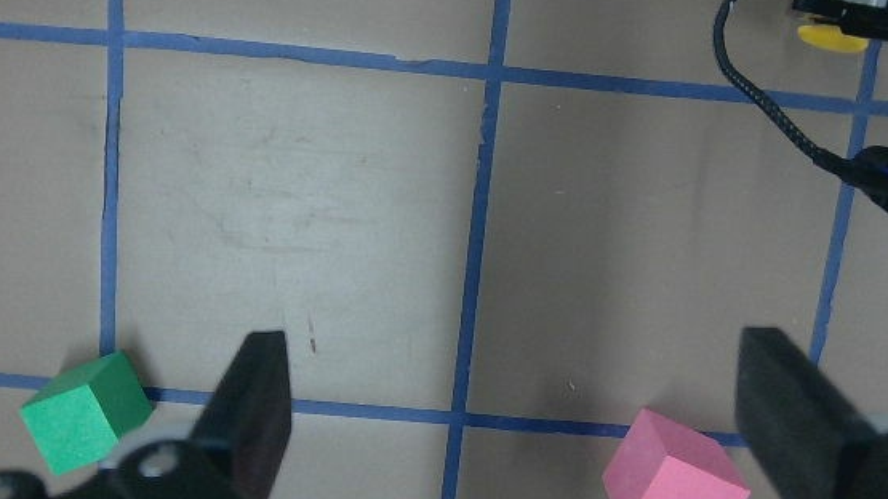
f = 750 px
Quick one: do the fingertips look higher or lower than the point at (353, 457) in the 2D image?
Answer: higher
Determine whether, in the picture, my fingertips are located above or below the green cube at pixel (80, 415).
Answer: above
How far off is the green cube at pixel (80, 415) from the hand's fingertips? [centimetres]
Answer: 39.4 cm
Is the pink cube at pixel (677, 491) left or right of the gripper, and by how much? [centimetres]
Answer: right by 11.9 cm
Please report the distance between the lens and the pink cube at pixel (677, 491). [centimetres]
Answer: 46.2 cm
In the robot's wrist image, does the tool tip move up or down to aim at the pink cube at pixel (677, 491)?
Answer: down
